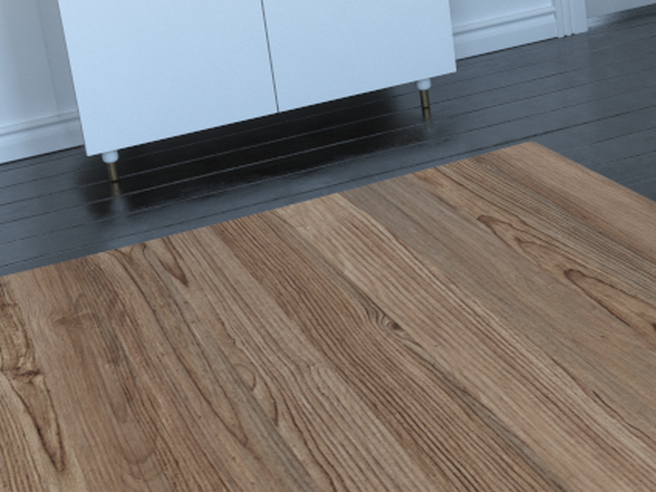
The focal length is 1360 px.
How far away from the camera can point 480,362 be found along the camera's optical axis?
3.96ft

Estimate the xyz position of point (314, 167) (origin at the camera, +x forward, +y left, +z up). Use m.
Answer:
(4.00, 0.04, 0.23)

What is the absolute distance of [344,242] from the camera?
1.51 m

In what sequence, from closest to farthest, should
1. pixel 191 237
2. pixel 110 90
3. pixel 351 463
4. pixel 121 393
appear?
1. pixel 351 463
2. pixel 121 393
3. pixel 191 237
4. pixel 110 90

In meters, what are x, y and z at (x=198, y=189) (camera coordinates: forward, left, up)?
(3.95, 0.38, 0.16)

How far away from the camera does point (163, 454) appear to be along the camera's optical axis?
1129mm

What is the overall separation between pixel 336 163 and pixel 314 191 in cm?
23

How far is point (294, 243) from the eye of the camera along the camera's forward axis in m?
1.52

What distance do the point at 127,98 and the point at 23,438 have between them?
2.88m

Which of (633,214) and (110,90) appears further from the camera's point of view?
(110,90)

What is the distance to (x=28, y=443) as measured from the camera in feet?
3.85

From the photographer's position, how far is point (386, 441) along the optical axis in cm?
111

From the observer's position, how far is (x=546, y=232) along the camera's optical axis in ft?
4.76

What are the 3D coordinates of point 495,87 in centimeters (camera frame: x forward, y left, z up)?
(452, -55, 53)

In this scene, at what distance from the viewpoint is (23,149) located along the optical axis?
446 centimetres

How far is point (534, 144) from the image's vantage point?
1709mm

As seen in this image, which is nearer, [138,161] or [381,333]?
[381,333]

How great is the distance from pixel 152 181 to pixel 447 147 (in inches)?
34.9

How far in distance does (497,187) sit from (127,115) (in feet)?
8.34

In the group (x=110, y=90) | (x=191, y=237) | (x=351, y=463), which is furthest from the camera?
(x=110, y=90)

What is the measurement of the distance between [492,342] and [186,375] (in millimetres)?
278

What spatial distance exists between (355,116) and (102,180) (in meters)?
0.85

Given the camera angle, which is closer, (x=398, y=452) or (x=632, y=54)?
(x=398, y=452)
